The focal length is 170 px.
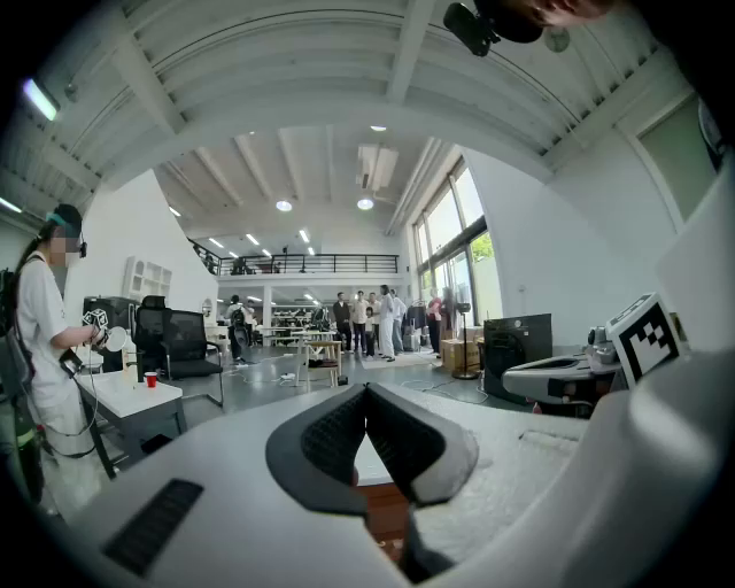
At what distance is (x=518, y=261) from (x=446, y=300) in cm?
169.2

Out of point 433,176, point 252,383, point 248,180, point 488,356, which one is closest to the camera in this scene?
point 488,356

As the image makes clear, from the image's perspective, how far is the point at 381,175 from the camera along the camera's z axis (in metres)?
4.595

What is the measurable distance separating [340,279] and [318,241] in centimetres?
205.6

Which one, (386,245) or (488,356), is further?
(386,245)

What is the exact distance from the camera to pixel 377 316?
13.622ft

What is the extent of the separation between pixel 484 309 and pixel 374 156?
464.1 cm

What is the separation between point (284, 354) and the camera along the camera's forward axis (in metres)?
4.411

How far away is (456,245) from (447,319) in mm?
1738

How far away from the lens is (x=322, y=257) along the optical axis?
6803 mm

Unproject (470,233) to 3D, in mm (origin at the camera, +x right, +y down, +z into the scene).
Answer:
(2134, -1278, 3164)

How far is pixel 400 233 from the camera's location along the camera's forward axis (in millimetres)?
6819

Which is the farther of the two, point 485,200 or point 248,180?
point 248,180

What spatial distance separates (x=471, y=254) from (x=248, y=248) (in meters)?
8.977

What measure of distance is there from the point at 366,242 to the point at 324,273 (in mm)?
2181

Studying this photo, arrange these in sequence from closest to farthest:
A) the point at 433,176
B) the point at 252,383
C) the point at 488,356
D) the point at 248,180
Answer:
the point at 488,356, the point at 252,383, the point at 433,176, the point at 248,180

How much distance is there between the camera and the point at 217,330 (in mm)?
3882

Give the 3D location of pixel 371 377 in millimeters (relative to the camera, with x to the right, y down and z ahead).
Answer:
(73, 1296, 2589)

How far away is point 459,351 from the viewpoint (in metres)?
2.540

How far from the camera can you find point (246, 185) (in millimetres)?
5354

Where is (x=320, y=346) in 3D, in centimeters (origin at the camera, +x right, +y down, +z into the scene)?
(-46.4, 51.5, 168.5)

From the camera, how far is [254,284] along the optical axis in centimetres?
602.4
